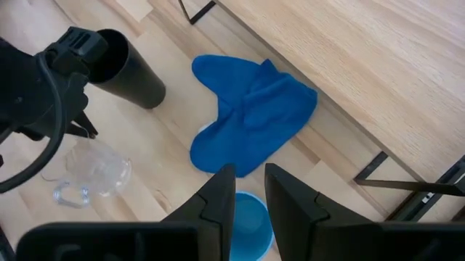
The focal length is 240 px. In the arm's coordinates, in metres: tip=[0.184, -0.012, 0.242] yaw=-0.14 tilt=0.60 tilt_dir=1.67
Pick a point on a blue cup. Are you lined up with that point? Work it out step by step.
Blue cup: at (252, 229)
Going straight down, the gripper lands at: (266, 181)
Error right in the image ≈ -0.021 m
Error up in the image ≈ -0.069 m
Image right, in the arm's axes = (cos(yaw), sin(yaw)) = (cos(-0.14), sin(-0.14)) = (0.990, -0.140)
Image up, in the arm's axes = (-sin(yaw), cos(yaw)) = (0.140, 0.990)
Move = error right × image right + error up × image up = -0.021 × (0.990, -0.140) + (-0.069) × (0.140, 0.990) = (-0.030, -0.065) m
Target = tip + move = (0.184, -0.012) + (-0.030, -0.065) = (0.154, -0.077) m
Length of the move = √((-0.030)² + (-0.065)²) = 0.072 m
Lined up (within 0.02 m)? 0.072 ≥ 0.02, so no
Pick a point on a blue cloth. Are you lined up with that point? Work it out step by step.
Blue cloth: at (267, 102)
Going straight down, the gripper lands at: (266, 181)
Error right in the image ≈ 0.006 m
Error up in the image ≈ 0.118 m
Image right, in the arm's axes = (cos(yaw), sin(yaw)) = (cos(-0.14), sin(-0.14)) = (0.990, -0.140)
Image up, in the arm's axes = (-sin(yaw), cos(yaw)) = (0.140, 0.990)
Move = error right × image right + error up × image up = 0.006 × (0.990, -0.140) + 0.118 × (0.140, 0.990) = (0.022, 0.116) m
Target = tip + move = (0.184, -0.012) + (0.022, 0.116) = (0.206, 0.104) m
Length of the move = √(0.022² + 0.116²) = 0.118 m
Lined up (within 0.02 m)? 0.118 ≥ 0.02, so no
